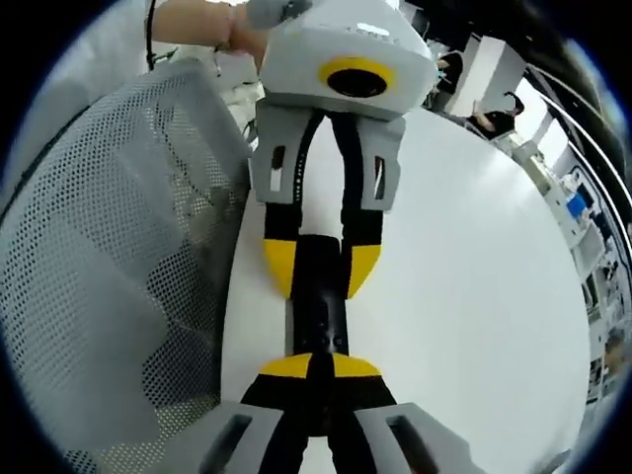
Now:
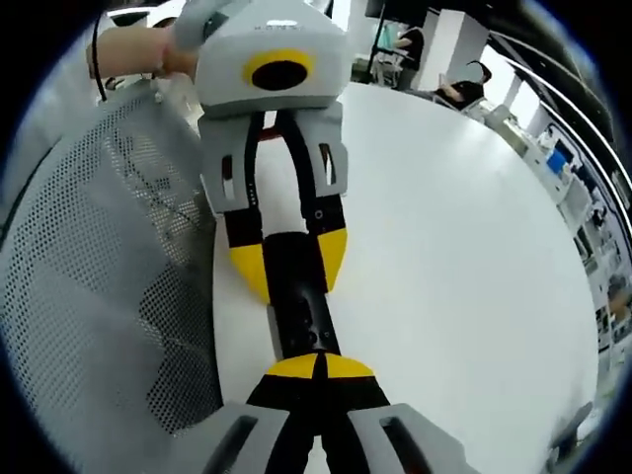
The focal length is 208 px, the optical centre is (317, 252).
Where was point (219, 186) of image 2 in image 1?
[266, 175]
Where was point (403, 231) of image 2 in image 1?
[424, 250]
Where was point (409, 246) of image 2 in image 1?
[428, 265]
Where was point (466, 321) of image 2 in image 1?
[470, 346]
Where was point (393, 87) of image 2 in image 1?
[428, 108]
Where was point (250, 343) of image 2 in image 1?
[262, 334]
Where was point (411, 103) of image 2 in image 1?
[443, 126]
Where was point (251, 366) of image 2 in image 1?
[257, 356]
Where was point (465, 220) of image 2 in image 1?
[482, 249]
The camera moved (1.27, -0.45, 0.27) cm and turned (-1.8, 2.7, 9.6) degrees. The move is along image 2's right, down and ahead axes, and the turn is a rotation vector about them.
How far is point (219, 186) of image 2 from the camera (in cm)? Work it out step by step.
In image 1: (266, 175)
Lens distortion: too large to triangulate
Depth ≈ 10.9 cm
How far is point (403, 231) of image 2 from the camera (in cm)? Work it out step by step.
In image 1: (424, 250)
Lens distortion: too large to triangulate
Depth ≈ 20.5 cm
